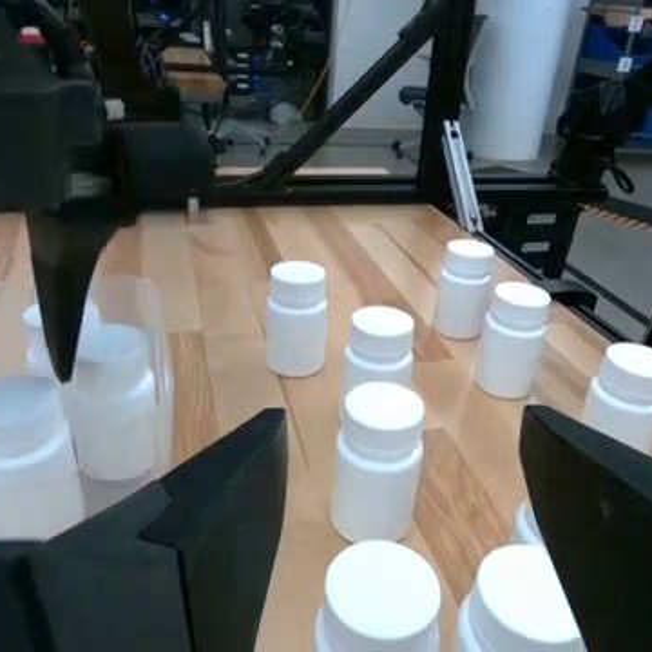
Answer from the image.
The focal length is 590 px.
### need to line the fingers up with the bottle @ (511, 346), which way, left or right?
right

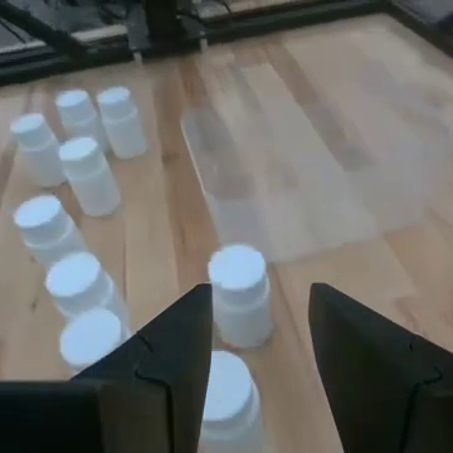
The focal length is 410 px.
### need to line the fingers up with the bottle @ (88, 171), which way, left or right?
left

